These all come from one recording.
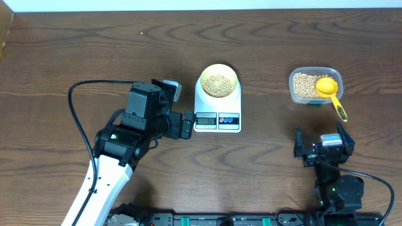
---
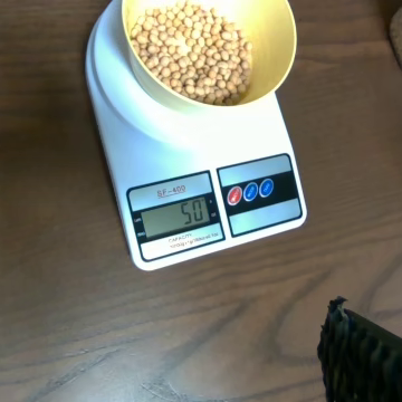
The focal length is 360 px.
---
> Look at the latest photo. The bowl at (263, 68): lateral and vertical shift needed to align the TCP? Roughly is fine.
3 in to the right / 2 in up
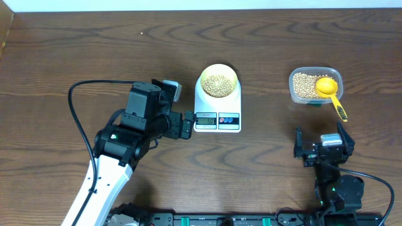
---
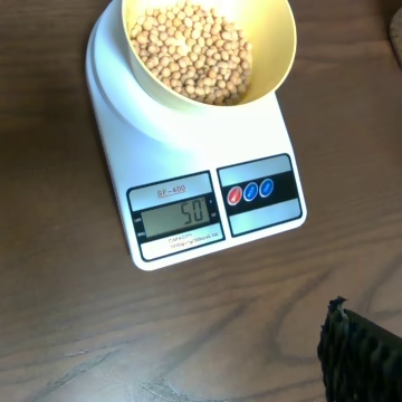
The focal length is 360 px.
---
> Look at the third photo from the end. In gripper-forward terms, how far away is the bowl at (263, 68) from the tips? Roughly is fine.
8 in
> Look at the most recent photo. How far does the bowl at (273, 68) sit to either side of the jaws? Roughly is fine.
3 in to the right
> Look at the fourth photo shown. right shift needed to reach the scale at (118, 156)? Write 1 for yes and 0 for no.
0
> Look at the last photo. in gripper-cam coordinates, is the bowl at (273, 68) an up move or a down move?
up
